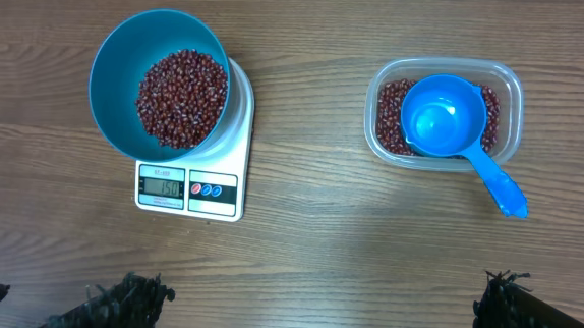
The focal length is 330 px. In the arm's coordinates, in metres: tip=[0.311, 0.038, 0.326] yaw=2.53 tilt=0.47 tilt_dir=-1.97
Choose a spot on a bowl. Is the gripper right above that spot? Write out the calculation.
Bowl: pixel (489, 73)
Where the gripper would land: (350, 209)
Offset right in the image: about 0.150 m
Offset up in the image: about 0.153 m
Image right, in the arm's axes = (cos(yaw), sin(yaw)) = (cos(2.53), sin(2.53)) = (-0.819, 0.574)
Image up, in the arm's axes = (-sin(yaw), cos(yaw)) = (-0.574, -0.819)
Move = offset right * image right + offset up * image up = 0.150 * (-0.819, 0.574) + 0.153 * (-0.574, -0.819) = (-0.211, -0.039) m
Goal = tip + move = (0.311, 0.038) + (-0.211, -0.039) = (0.100, -0.001) m
Distance to move = sqrt((-0.211)^2 + (-0.039)^2) = 0.215 m
Lined up (within 0.02 m)? 0.215 >= 0.02, so no
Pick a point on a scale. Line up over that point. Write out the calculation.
Scale: pixel (190, 186)
Where the gripper would land: (350, 209)
Offset right in the image: about -0.211 m
Offset up in the image: about 0.027 m
Image right, in the arm's axes = (cos(yaw), sin(yaw)) = (cos(2.53), sin(2.53)) = (-0.819, 0.574)
Image up, in the arm's axes = (-sin(yaw), cos(yaw)) = (-0.574, -0.819)
Move = offset right * image right + offset up * image up = -0.211 * (-0.819, 0.574) + 0.027 * (-0.574, -0.819) = (0.157, -0.143) m
Goal = tip + move = (0.311, 0.038) + (0.157, -0.143) = (0.468, -0.105) m
Distance to move = sqrt(0.157^2 + (-0.143)^2) = 0.212 m
Lined up already (within 0.02 m)? 0.212 >= 0.02, so no
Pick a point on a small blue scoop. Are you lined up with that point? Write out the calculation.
Small blue scoop: pixel (444, 107)
Where the gripper would land: (350, 209)
Offset right in the image: about 0.110 m
Offset up in the image: about 0.124 m
Image right, in the arm's axes = (cos(yaw), sin(yaw)) = (cos(2.53), sin(2.53)) = (-0.819, 0.574)
Image up, in the arm's axes = (-sin(yaw), cos(yaw)) = (-0.574, -0.819)
Move = offset right * image right + offset up * image up = 0.110 * (-0.819, 0.574) + 0.124 * (-0.574, -0.819) = (-0.161, -0.038) m
Goal = tip + move = (0.311, 0.038) + (-0.161, -0.038) = (0.150, 0.000) m
Distance to move = sqrt((-0.161)^2 + (-0.038)^2) = 0.165 m
Lined up (within 0.02 m)? 0.165 >= 0.02, so no
